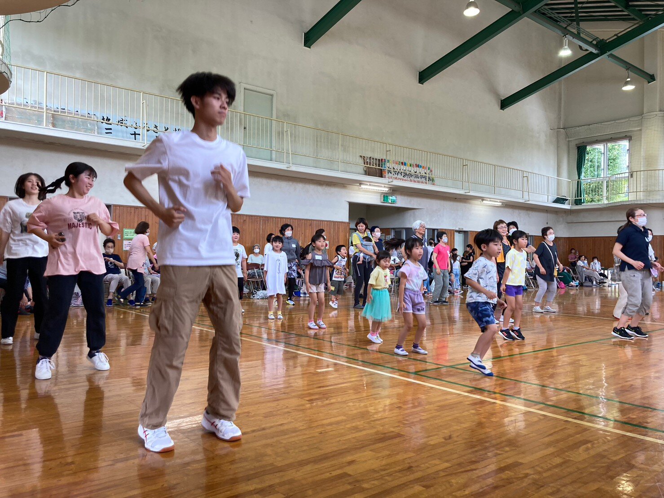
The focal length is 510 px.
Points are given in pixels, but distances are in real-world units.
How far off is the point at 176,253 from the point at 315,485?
121cm

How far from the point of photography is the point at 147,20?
12.6 m

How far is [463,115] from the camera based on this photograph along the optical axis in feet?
66.1

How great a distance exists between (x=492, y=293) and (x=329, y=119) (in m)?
12.6

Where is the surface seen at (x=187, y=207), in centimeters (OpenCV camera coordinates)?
(-69, -20, 242)

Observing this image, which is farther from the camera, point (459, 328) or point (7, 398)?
point (459, 328)

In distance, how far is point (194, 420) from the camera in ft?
9.70

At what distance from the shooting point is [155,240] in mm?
12125

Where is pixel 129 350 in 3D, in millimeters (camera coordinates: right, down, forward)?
(-2035, 1024, 5098)

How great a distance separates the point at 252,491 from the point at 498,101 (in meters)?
22.1

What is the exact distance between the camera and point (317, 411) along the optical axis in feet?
10.5

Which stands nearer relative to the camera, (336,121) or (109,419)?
(109,419)

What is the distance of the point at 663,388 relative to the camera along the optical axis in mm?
3990

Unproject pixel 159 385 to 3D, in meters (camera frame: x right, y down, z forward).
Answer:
(-0.82, 0.65, 2.41)

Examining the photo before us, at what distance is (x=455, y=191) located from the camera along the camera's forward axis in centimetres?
1814

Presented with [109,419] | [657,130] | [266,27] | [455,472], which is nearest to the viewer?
[455,472]

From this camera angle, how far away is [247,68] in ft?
47.2

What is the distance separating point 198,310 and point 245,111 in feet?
41.9

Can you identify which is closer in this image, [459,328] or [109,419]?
[109,419]

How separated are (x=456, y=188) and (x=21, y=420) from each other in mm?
17838

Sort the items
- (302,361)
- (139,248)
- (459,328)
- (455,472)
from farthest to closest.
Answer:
(139,248)
(459,328)
(302,361)
(455,472)

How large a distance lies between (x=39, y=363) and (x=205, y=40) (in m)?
11.8

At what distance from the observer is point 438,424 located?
2.99 meters
